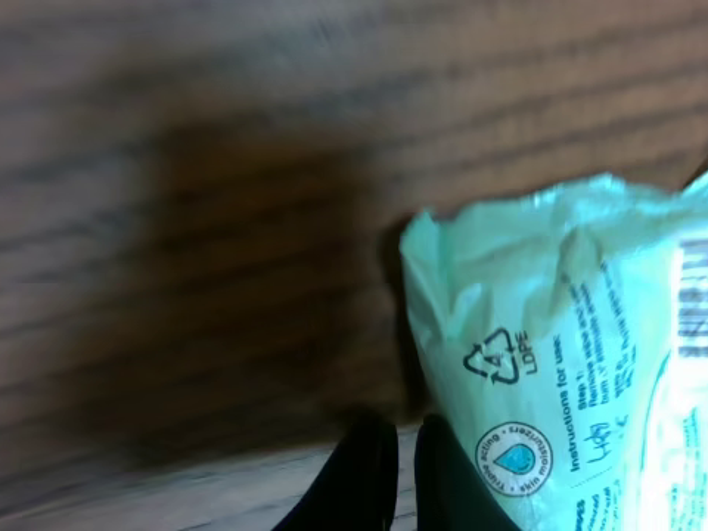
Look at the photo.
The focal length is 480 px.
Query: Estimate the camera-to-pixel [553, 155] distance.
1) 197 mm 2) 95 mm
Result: 2) 95 mm
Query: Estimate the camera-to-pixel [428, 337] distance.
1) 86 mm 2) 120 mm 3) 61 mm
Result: 1) 86 mm
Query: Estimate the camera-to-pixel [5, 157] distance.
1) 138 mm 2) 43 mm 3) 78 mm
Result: 3) 78 mm
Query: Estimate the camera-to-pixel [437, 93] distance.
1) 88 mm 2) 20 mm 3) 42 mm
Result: 1) 88 mm
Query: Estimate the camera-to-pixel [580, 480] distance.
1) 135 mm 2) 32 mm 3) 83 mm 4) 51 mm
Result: 3) 83 mm
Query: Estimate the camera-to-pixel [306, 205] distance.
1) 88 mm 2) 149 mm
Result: 1) 88 mm
